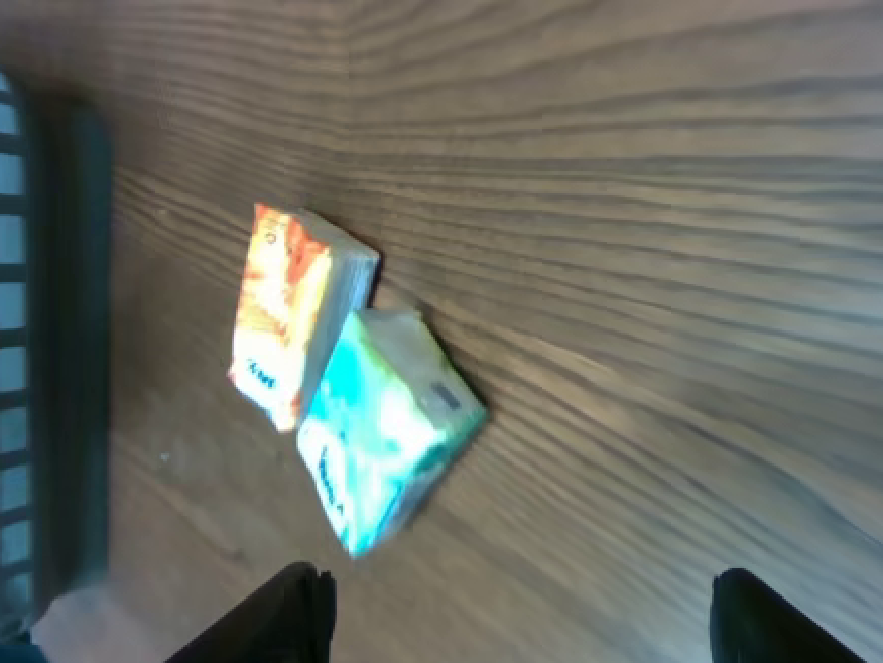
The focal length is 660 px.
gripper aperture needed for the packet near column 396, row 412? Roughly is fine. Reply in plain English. The packet near column 396, row 412 has a width of 2 inches.
